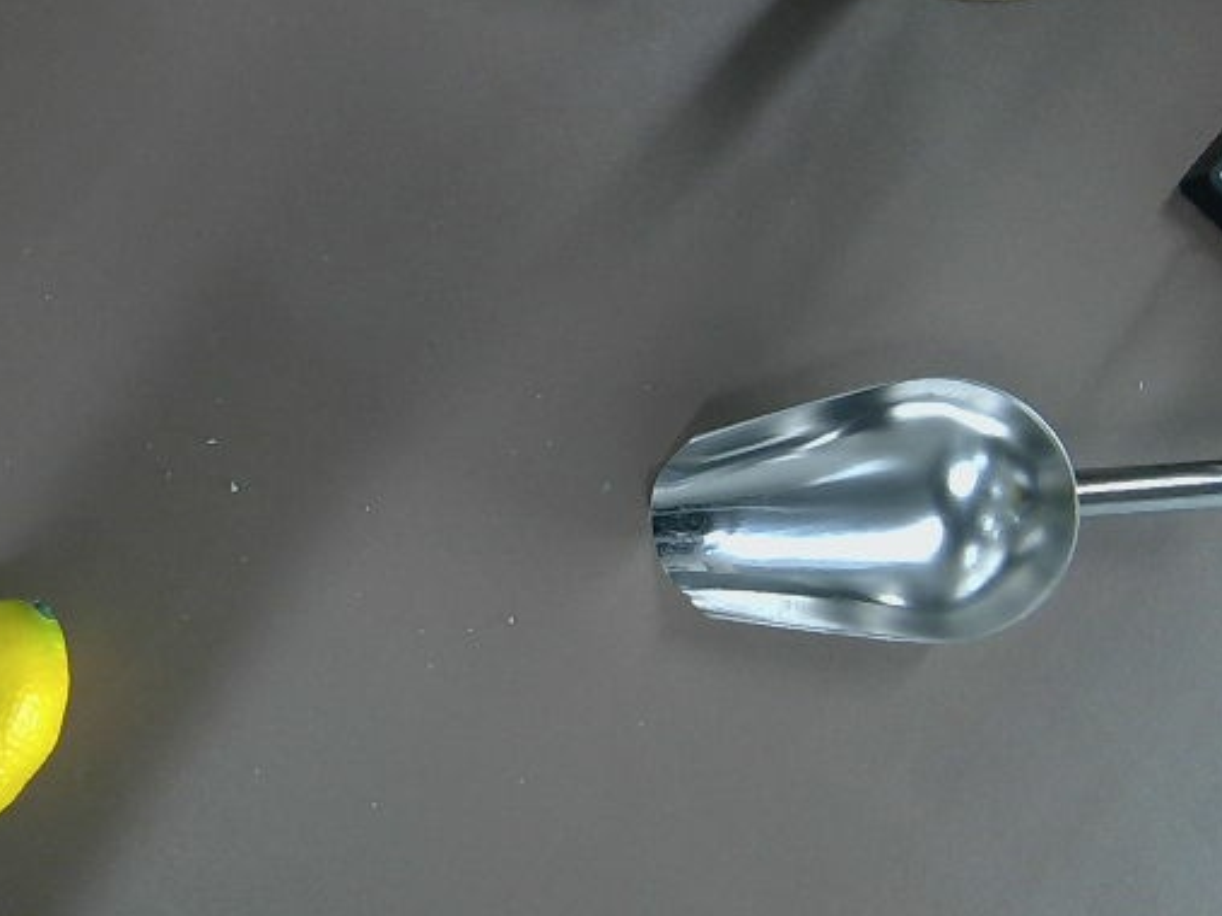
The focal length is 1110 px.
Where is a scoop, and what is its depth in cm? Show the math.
Pixel: (905, 512)
Endpoints: (942, 379), (942, 639)
Size in the image = 639 − 379 = 260 px
Actual size ≈ 9.7 cm
Depth = focal length × actual size ÷ size in the image = 1110 × 9.7 ÷ 260 = 41.4 cm
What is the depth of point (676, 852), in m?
0.432
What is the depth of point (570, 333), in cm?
43.5
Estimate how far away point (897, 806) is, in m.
0.439
